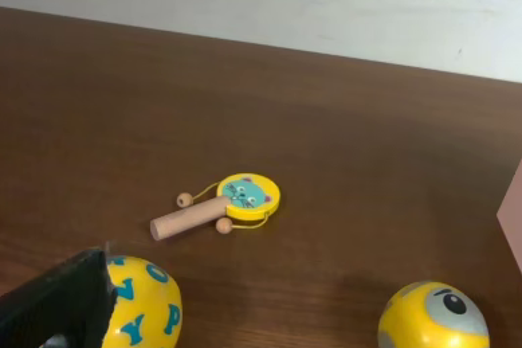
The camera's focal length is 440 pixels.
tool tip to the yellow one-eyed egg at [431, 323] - 5.9 inches.
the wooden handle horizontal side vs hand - Left.
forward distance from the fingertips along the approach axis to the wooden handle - 6.9 inches.
